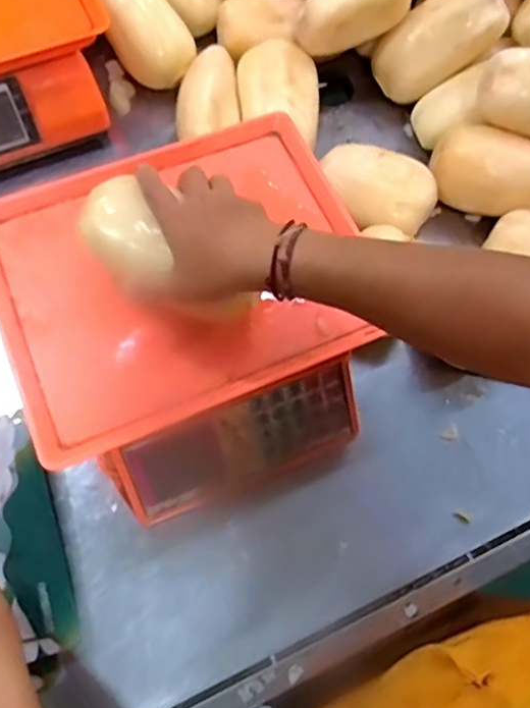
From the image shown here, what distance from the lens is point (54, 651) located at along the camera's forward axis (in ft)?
1.55

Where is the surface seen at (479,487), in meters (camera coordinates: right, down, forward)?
(0.193, 0.120, 0.559)

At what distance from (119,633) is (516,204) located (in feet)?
1.79

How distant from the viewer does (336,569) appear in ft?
1.75

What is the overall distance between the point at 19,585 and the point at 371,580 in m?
0.29

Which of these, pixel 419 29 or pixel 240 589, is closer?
pixel 240 589

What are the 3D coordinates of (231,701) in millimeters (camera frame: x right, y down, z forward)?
(-25, 259, 463)

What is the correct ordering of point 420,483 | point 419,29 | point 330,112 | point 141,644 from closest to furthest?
1. point 141,644
2. point 420,483
3. point 419,29
4. point 330,112

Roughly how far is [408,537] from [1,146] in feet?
1.80

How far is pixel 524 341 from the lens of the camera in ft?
1.07

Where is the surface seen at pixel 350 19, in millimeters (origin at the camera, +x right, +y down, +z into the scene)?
(87, -343, 618)

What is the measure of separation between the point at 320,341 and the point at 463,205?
0.28 m

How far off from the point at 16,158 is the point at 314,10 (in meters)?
0.34

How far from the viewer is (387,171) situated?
0.61m

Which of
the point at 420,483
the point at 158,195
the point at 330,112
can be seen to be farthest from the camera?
the point at 330,112

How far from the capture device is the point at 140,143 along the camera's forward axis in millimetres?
692

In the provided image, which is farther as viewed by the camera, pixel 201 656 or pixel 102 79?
pixel 102 79

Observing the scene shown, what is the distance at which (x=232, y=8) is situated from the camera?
2.186 feet

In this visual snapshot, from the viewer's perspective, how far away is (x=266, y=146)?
1.797ft

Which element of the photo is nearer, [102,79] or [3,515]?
[3,515]

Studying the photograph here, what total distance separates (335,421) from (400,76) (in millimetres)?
406

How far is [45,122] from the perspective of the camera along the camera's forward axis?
2.015 ft

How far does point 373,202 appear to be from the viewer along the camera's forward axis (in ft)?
1.99
